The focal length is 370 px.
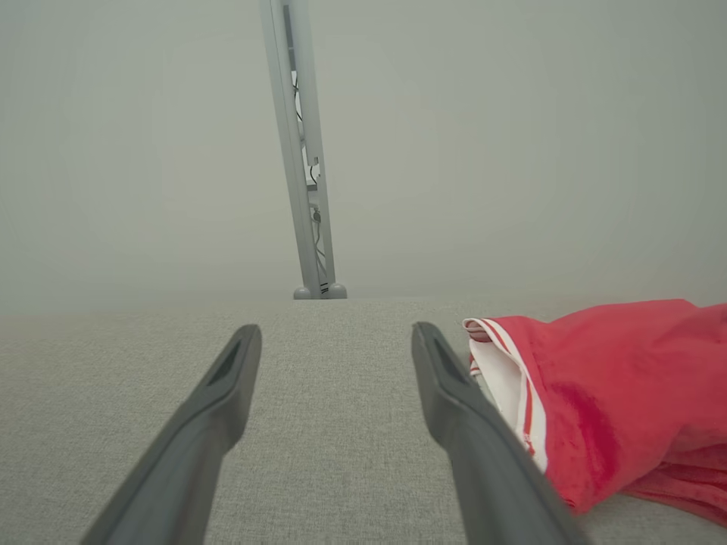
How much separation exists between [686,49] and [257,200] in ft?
2.381

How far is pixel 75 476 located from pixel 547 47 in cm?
77.1

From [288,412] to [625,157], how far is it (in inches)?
26.79

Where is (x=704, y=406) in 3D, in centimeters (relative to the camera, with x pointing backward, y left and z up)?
(-19.6, -17.2, -6.8)

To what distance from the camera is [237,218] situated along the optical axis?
2.284 ft

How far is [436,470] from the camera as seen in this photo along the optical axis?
0.235m

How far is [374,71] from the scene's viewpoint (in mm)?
608

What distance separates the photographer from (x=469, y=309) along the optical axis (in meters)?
0.421

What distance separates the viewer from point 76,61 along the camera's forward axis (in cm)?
56.3

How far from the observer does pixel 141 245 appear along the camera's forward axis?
2.334 ft

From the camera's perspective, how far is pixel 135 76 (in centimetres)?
58.1

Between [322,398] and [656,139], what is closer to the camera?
[322,398]

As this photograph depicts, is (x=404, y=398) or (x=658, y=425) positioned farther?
(x=404, y=398)

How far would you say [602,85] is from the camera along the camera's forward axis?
603 mm

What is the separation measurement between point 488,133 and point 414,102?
0.443 feet

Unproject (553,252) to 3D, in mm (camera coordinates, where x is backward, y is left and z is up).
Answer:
(-728, -354, 37)

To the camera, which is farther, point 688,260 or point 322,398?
point 688,260

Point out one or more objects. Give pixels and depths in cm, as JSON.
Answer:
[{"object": "garment", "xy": [641, 393], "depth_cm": 21.0}]
